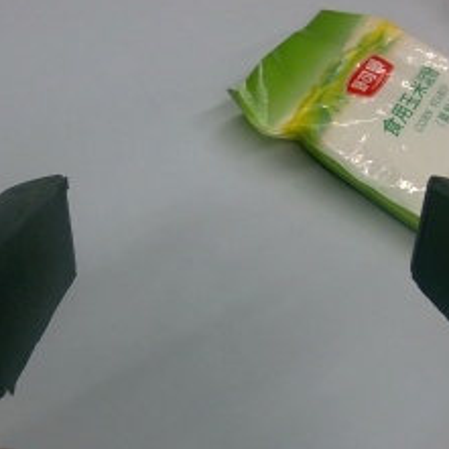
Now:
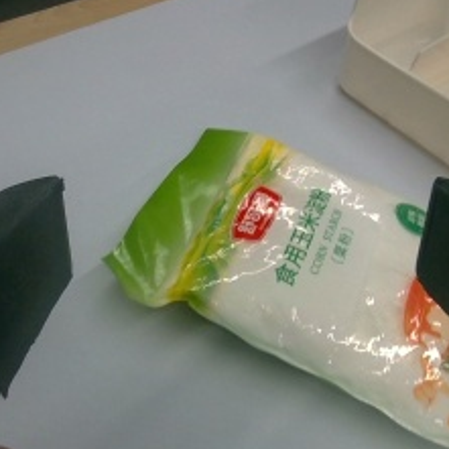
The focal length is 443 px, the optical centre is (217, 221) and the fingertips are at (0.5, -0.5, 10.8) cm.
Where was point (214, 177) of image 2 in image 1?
[329, 46]
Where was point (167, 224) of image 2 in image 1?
[285, 75]
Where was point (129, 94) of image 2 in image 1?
out of view
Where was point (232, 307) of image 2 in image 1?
[342, 145]
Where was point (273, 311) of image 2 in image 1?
[378, 154]
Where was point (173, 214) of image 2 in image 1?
[292, 67]
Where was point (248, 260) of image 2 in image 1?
[359, 110]
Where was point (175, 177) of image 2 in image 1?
[294, 40]
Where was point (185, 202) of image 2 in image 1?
[303, 60]
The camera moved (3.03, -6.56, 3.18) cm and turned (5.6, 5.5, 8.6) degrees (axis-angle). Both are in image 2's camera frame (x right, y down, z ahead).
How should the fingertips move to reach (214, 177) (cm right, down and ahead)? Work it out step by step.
Match in image 1: (329, 46)
Lens distortion: small
With the camera's turn undone = (329, 46) rotated by (-5.6, -5.5, -8.6) degrees = (259, 86)
Shift in y = 86 − 177 = -91 px
Pixels from centre = 86 − 221 = -135 px
Depth = (focal length × move down − pixels from centre × move ahead) / shift = (443 × (-6.56) − (-135) × 3.18) / (-91) = (-2906.08 − (-429.3)) / (-91) = -2476.78 / (-91) = 27.2 cm
Right of the camera = (x − centre x) × depth / focal length = (214 − 217) × 27.2 / 443 = -0.2 cm
Down from the camera = (y − centre y) × depth / focal length = (177 − 221) × 27.2 / 443 = -2.7 cm
Offset = (right, down, depth) − fingertips = (-0.2, -2.7, 27.2) − (0.5, -0.5, 10.8) = (-0.7, -2.2, 16.4) cm
Would closing now pinch that exact spot? no
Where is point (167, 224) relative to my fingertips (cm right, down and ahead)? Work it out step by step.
Match in image 1: (285, 75)
Lens distortion: small
With the camera's turn undone = (285, 75) rotated by (-5.6, -5.5, -8.6) degrees = (222, 117)
Shift in y = 117 − 224 = -107 px
Pixels from centre = 117 − 221 = -104 px
Depth = (focal length × move down − pixels from centre × move ahead) / shift = (443 × (-6.56) − (-104) × 3.18) / (-107) = (-2906.08 − (-330.72)) / (-107) = -2575.36 / (-107) = 24.1 cm
Right of the camera = (x − centre x) × depth / focal length = (167 − 217) × 24.1 / 443 = -2.7 cm
Down from the camera = (y − centre y) × depth / focal length = (224 − 221) × 24.1 / 443 = 0.2 cm
Offset = (right, down, depth) − fingertips = (-2.7, 0.2, 24.1) − (0.5, -0.5, 10.8) = (-3.2, 0.7, 13.3) cm
Would closing now pinch that exact spot? no
